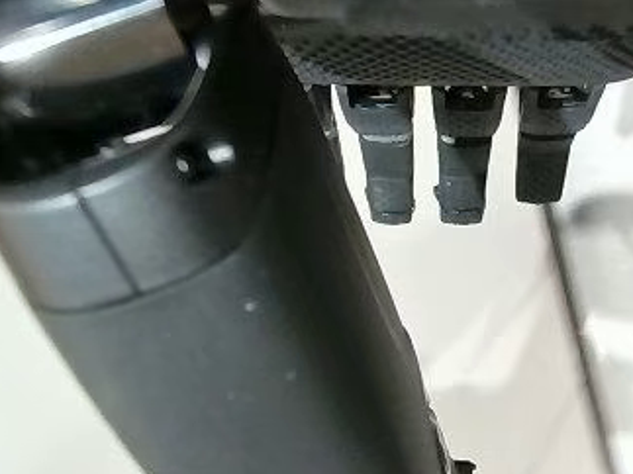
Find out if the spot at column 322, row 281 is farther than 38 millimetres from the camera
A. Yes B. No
A
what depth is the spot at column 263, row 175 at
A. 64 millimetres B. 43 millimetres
A
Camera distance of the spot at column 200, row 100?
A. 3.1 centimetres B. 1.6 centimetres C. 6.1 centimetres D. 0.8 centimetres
C
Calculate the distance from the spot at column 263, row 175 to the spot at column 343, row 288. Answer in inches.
0.7 inches
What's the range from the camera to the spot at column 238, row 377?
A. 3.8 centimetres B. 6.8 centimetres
B
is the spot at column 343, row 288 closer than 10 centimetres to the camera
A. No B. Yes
B
